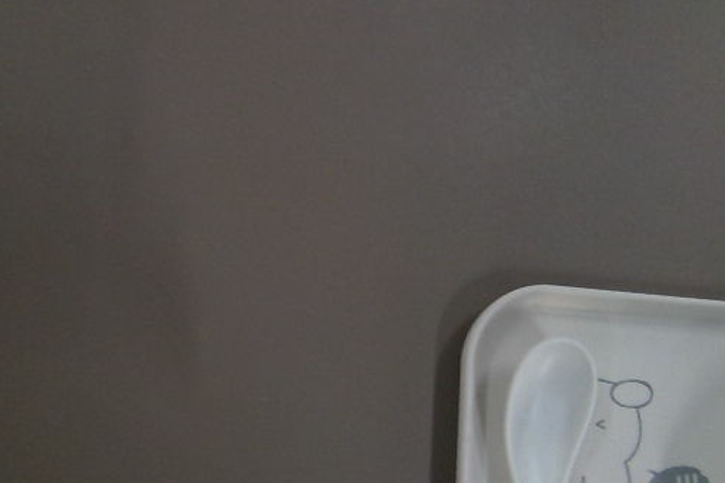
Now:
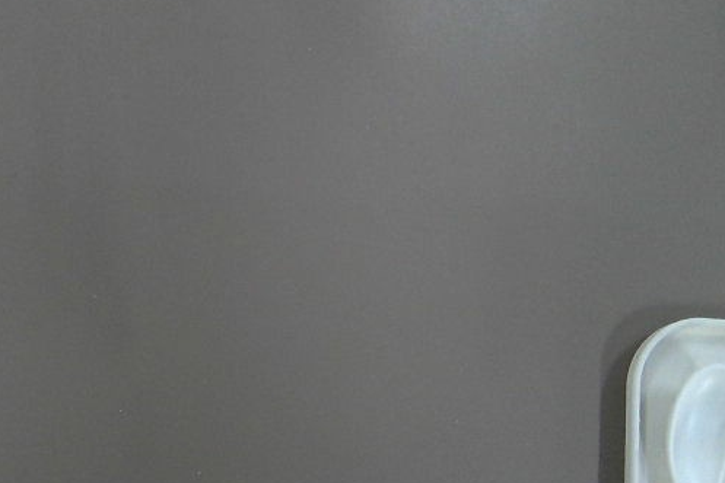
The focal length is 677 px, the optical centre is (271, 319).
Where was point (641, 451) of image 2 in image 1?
[478, 439]
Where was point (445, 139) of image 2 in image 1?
[256, 78]
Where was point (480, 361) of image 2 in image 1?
[292, 334]
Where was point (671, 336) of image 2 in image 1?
[513, 306]
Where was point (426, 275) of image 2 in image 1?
[230, 234]
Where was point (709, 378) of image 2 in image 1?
[550, 355]
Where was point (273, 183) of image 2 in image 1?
[49, 125]
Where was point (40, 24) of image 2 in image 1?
out of view
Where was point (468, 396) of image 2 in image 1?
[277, 374]
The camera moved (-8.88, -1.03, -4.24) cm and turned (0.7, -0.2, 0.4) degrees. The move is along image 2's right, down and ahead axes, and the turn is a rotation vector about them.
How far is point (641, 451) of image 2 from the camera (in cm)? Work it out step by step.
Same point in image 1: (478, 439)
Lens distortion: small
With the camera's turn undone = (478, 439) rotated by (-0.7, 0.2, -0.4) degrees = (482, 446)
Disparity in x = 482 - 641 = -159 px
Pixels from centre = 482 - 271 = 211 px
Depth = (focal length × move right - pixels from centre × move ahead) / disparity = (677 × (-8.88) - 211 × (-4.24)) / (-159) = (-6011.76 - (-894.64)) / (-159) = -5117.12 / (-159) = 32.2 cm
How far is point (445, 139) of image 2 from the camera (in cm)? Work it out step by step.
Same point in image 1: (256, 78)
Lens distortion: small
With the camera's turn undone = (256, 78) rotated by (-0.7, 0.2, -0.4) degrees = (257, 87)
Disparity in x = 257 - 445 = -188 px
Pixels from centre = 257 - 271 = -14 px
Depth = (focal length × move right - pixels from centre × move ahead) / disparity = (677 × (-8.88) - (-14) × (-4.24)) / (-188) = (-6011.76 - 59.36) / (-188) = -6071.12 / (-188) = 32.3 cm
